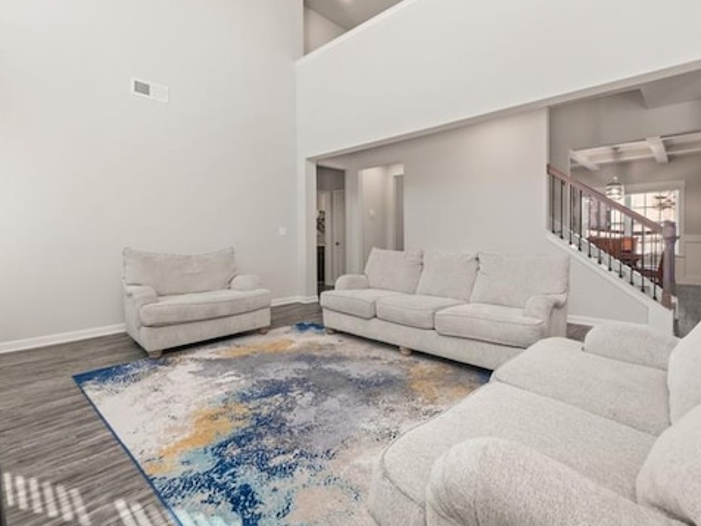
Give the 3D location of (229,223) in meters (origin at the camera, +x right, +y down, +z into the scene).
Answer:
(-1.62, -0.54, 5.17)

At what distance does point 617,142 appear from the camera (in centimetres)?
556

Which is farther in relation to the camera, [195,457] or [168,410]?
[168,410]

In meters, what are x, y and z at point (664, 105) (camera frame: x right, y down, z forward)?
(4.37, -2.20, 5.20)

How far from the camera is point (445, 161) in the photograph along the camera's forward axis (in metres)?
5.70

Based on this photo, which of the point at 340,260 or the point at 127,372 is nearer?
the point at 127,372

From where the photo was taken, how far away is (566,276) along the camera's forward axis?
3035 mm

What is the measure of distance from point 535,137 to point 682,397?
14.1 feet

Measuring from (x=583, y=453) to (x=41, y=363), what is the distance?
3936mm

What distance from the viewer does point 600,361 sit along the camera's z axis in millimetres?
1742

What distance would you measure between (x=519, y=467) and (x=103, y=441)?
7.08 feet

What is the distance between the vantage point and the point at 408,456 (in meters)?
1.07

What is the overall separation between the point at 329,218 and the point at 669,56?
611 centimetres

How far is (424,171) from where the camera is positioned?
19.5 ft

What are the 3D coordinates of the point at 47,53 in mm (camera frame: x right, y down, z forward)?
(-2969, -2062, 3758)

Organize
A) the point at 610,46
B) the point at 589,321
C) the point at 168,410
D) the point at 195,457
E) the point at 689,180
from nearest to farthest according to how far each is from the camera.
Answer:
the point at 195,457
the point at 168,410
the point at 610,46
the point at 589,321
the point at 689,180

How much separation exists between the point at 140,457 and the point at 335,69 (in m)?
4.89

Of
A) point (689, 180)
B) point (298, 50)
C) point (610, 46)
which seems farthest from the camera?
point (689, 180)

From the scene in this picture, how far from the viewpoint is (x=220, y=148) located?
16.5 feet

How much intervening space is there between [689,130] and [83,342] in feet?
25.5

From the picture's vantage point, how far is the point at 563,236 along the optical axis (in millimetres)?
4825

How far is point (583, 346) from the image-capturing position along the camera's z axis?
1.99m

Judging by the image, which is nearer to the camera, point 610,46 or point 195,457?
point 195,457
